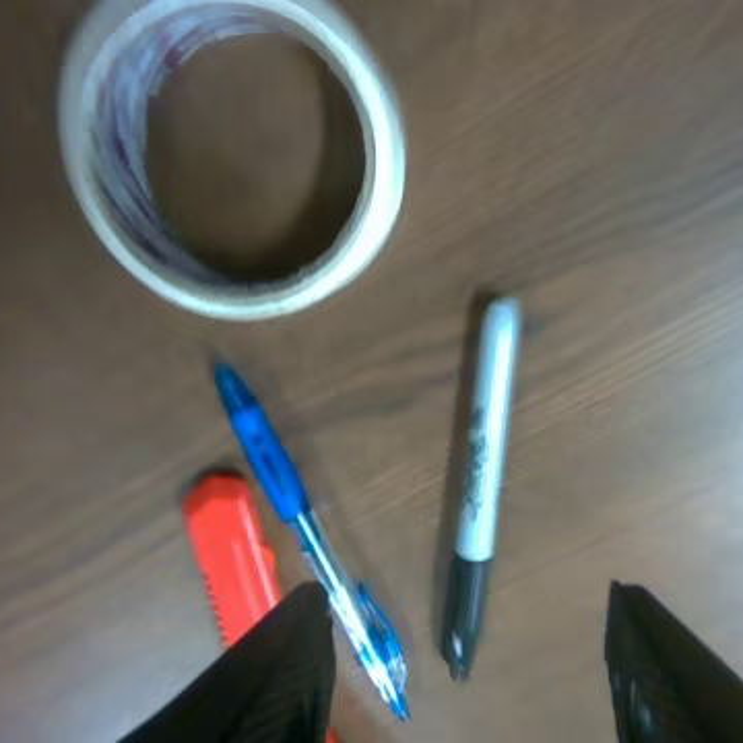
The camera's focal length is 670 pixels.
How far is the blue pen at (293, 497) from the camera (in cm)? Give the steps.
True span ≈ 14.2 cm
Edge pixels: (217, 362), (405, 696)
Span in pixels = √((405 − 217)² + (696 − 362)²) = 383 px
Depth = focal length × true span / span in pixels = 670 × 14.2 / 383 = 24.8 cm
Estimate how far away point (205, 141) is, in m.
0.208
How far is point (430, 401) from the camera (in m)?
0.225
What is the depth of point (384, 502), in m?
0.235
